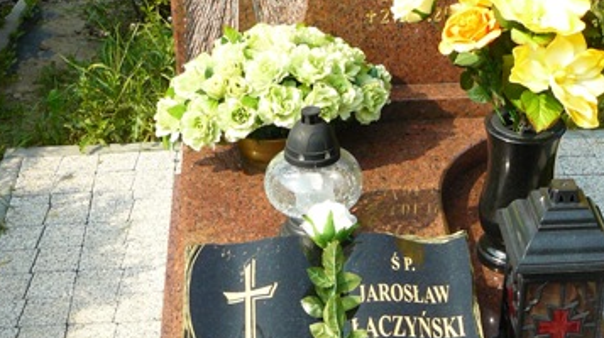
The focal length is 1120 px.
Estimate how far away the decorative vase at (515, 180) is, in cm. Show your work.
Opposite edges: (524, 130), (501, 269)
Real size ≈ 27.6 cm
Size in pixels = √((524 - 501)² + (269 - 130)²) = 141 px
Distance = focal length · real size / size in pixels = 1120 · 27.6 / 141 = 219.2 cm
